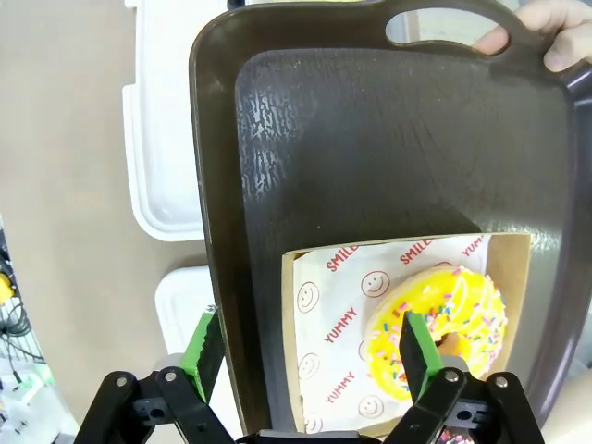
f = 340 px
1. From where this photo was taken, how far away is the surface at (188,246)? Round it.
39 centimetres.
2. Next: the surface at (150,79) or the tray @ (370,139), which is closer to the camera?
The tray @ (370,139).
3. Estimate the camera's range to the surface at (55,375). Round it.
42 centimetres.
4. How much extra depth does the surface at (43,333) have over the surface at (463,200)? Round it.
20 centimetres.
5. whether the surface at (191,178) is farther from the viewer than the surface at (274,142)
Yes.
6. Quick check: how far is the surface at (150,79) from the tray @ (370,139)? Round it.
28 centimetres.
7. Based on this photo, what's the distance between the surface at (55,375) and the surface at (274,142)? Round it.
54 centimetres.
